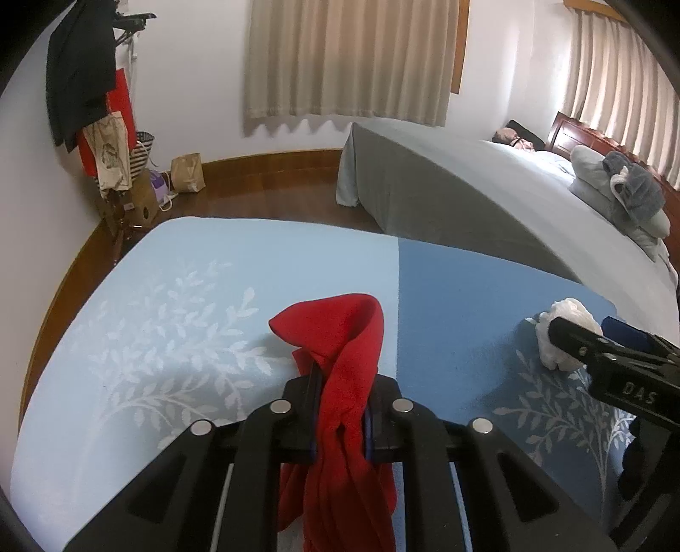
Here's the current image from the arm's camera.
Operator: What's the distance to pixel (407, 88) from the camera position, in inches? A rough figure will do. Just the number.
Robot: 57
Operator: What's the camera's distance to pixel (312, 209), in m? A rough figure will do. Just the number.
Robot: 1.39
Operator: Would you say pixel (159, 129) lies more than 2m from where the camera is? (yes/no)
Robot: No.
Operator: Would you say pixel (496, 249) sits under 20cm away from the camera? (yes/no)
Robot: No.
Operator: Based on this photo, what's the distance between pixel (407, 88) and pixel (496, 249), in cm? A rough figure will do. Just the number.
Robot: 161
